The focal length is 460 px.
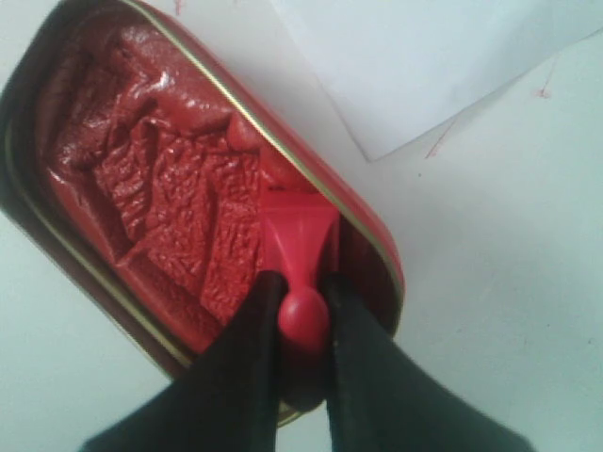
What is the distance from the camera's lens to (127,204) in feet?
0.50

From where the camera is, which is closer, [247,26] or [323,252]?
[323,252]

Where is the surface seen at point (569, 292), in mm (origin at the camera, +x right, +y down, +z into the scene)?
(106, 34, 184)

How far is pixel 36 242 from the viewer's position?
16.6 cm

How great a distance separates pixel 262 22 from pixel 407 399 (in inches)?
5.44

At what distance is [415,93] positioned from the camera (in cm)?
17.0

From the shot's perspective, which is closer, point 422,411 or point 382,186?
point 422,411

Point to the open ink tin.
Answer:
[284, 151]

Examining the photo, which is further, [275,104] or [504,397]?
[504,397]

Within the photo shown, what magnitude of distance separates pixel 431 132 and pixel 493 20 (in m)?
0.04

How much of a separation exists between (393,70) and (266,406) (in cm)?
12.4

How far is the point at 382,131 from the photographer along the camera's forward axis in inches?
6.78

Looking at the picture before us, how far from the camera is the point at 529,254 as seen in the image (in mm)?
181

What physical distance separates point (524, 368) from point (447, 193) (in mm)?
80

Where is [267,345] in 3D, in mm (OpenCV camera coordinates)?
(-7, 28, 93)

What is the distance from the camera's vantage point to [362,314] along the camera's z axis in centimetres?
9.6

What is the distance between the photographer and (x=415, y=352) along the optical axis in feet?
0.62

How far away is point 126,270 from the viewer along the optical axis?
15.4cm
